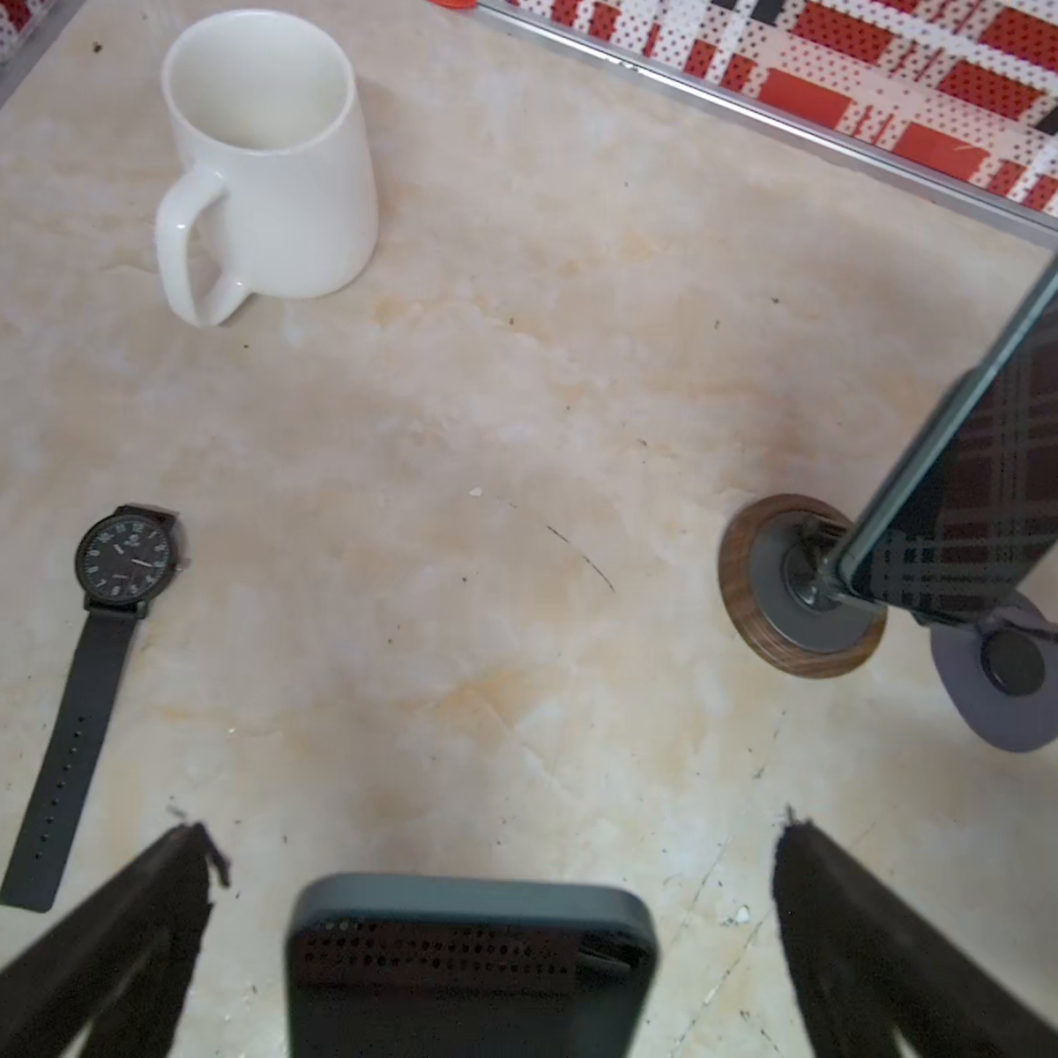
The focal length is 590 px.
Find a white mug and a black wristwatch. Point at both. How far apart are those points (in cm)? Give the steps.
White mug: pixel (276, 196), depth ≈ 26.1 cm
Black wristwatch: pixel (129, 548), depth ≈ 26.8 cm
Difference across the image ≈ 16.1 cm
Depth difference = 26.8 - 26.1 = 0.7 cm
Total distance = √(difference across the image² + depth difference²) = √(16.1² + 0.7²) = 16.1 cm
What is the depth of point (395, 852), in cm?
25.6
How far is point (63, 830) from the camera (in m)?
0.240
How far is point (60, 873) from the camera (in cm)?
23.6
